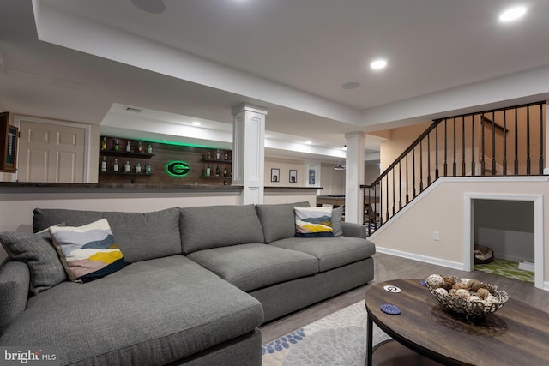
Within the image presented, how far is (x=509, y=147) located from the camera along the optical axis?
17.5 feet

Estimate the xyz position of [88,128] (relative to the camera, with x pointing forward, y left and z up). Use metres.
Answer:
(4.96, 3.46, 1.02)

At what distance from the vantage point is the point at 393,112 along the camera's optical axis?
14.2 ft

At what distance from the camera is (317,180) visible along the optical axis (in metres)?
10.6

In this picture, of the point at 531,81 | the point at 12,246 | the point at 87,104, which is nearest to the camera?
the point at 12,246

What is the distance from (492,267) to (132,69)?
532 cm

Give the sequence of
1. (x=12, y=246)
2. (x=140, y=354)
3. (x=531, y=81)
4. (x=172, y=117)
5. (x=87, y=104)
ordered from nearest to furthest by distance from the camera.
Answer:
(x=140, y=354), (x=12, y=246), (x=531, y=81), (x=87, y=104), (x=172, y=117)

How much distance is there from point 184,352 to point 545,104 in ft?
15.2

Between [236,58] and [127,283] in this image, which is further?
[236,58]

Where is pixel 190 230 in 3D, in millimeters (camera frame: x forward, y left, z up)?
(2439, 765, -431)

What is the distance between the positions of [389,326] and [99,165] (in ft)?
20.2

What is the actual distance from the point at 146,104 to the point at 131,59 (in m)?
1.20

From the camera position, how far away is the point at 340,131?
521 cm

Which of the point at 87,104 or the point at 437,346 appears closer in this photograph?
the point at 437,346

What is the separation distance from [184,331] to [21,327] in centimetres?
64

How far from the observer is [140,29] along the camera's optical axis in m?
2.42

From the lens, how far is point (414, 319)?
1.41m

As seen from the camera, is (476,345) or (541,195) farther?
(541,195)

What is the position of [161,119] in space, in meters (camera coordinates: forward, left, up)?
(5.24, 2.22, 1.25)

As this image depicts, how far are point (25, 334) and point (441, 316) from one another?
6.29 feet

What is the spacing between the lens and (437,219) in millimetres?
4012

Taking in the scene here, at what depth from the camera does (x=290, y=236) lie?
312 cm

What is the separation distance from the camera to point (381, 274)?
3410 mm
